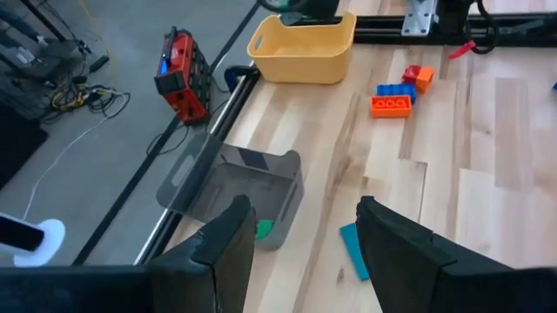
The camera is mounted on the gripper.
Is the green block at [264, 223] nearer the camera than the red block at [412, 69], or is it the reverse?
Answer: the green block
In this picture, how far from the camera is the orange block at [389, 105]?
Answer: about 48.6 centimeters
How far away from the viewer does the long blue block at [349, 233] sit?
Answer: about 38.9 centimeters
